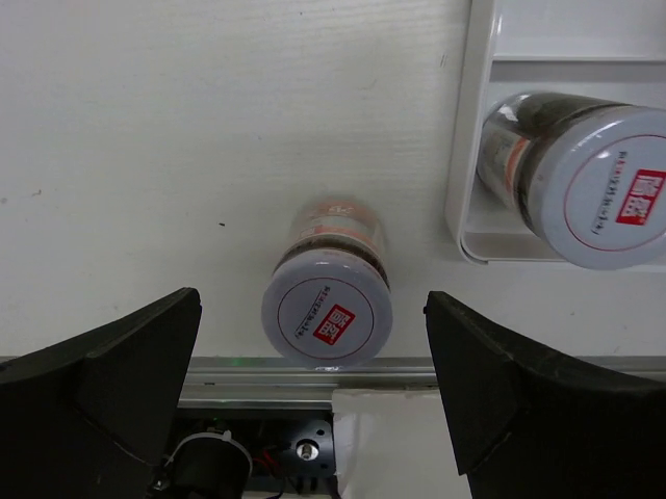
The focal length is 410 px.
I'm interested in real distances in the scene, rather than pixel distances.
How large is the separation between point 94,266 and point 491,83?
0.29m

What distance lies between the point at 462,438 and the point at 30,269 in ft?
1.06

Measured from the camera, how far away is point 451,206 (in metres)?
0.24

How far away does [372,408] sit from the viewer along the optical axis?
12.72 inches

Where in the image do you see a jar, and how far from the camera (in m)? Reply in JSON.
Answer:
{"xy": [327, 312], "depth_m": 0.184}

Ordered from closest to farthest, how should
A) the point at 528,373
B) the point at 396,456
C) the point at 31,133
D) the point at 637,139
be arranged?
1. the point at 528,373
2. the point at 637,139
3. the point at 31,133
4. the point at 396,456

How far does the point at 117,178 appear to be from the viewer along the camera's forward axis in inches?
10.48

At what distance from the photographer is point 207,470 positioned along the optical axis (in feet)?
0.98

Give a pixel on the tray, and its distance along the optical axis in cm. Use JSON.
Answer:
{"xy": [465, 125], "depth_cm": 21.5}

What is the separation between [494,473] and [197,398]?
0.997ft

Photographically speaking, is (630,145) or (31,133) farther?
(31,133)

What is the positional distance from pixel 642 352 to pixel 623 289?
0.190ft

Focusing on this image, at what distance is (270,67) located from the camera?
0.23 meters

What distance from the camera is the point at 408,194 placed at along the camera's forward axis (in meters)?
0.26

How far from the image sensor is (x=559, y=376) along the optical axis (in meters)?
0.07

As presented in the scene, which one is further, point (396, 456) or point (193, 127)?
point (396, 456)

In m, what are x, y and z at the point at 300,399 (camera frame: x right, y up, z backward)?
(-0.020, -0.119, -0.331)

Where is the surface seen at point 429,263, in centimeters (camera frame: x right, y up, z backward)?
(7.0, -0.7, -27.4)

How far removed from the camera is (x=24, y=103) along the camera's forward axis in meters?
0.25
